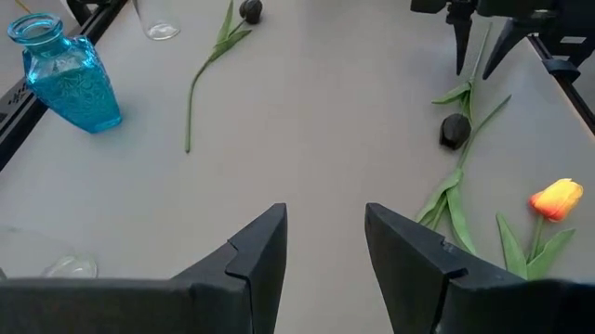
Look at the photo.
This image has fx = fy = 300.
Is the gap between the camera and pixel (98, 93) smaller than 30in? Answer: yes
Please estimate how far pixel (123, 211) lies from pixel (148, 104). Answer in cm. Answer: 16.5cm
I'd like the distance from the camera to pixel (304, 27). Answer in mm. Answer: 517mm
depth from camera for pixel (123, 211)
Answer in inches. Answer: 12.5in
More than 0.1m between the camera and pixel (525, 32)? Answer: yes
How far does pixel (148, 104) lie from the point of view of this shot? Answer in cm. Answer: 41.2cm
